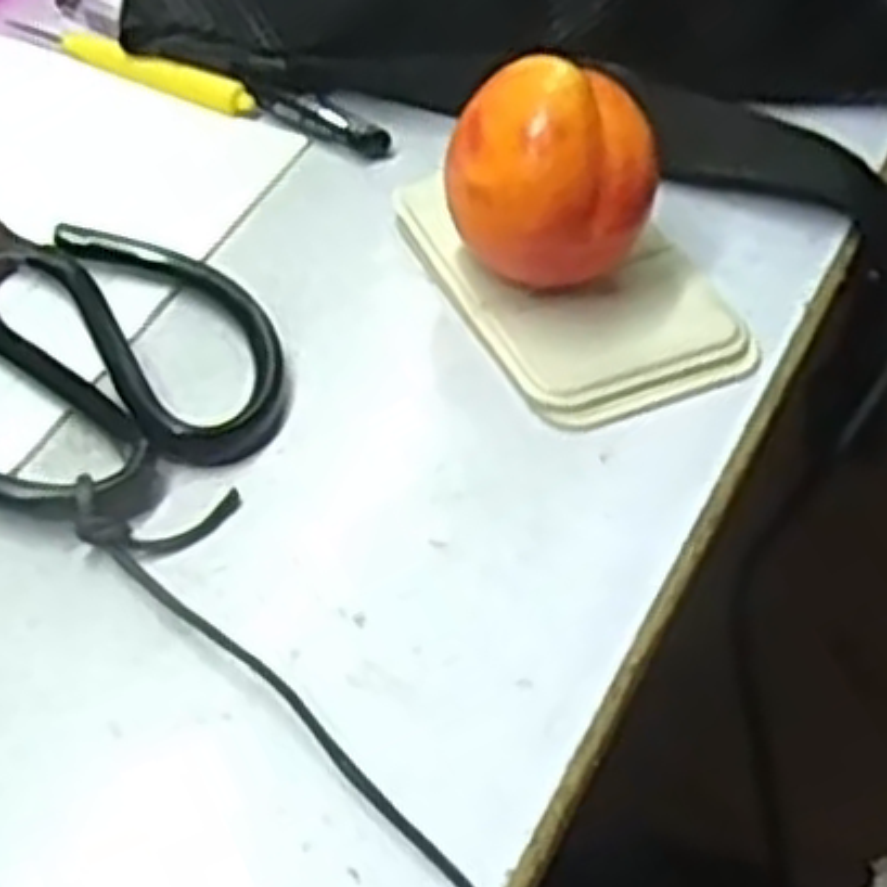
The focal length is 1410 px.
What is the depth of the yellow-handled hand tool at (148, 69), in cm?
48.4
